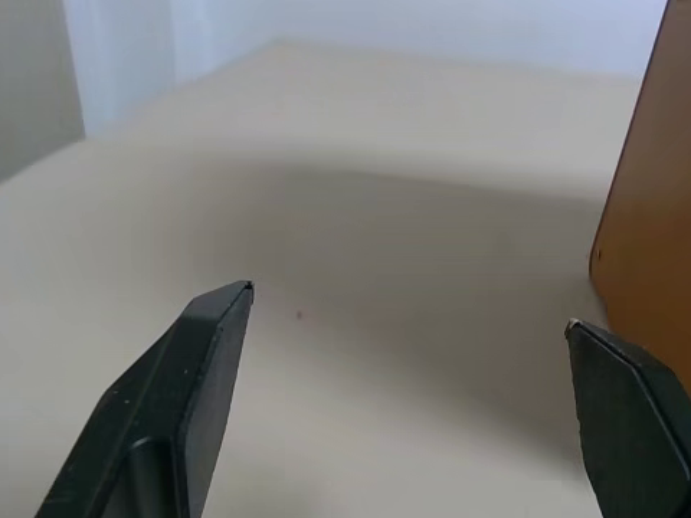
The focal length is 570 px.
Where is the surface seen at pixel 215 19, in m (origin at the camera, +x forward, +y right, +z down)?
(0.713, -0.160, -0.296)

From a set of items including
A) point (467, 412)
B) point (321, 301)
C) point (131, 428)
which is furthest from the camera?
point (321, 301)

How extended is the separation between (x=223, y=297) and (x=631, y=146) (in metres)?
0.213

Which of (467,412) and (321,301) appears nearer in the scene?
(467,412)

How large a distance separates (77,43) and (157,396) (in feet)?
2.281

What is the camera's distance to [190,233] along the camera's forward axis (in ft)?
0.965

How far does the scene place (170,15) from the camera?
72.0 centimetres

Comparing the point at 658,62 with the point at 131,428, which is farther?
the point at 658,62

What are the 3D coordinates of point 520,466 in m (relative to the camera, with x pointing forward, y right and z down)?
(0.172, 0.055, 0.065)

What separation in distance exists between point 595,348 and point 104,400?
7.7cm

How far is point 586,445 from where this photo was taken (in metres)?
0.095

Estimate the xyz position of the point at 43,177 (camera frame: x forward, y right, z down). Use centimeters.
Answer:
(34.8, -18.0, -4.9)

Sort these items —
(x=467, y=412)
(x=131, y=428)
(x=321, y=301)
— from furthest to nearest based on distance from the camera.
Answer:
(x=321, y=301) > (x=467, y=412) > (x=131, y=428)

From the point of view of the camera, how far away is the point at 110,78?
2.261 ft

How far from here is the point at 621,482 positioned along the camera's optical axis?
8.1 cm

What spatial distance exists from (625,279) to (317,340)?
13.3 cm

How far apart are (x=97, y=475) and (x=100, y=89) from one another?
2.334 feet

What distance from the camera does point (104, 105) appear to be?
69.5 centimetres

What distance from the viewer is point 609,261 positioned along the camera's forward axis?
25.5cm

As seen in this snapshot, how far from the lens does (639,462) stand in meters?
0.076

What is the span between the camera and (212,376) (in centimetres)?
8.1
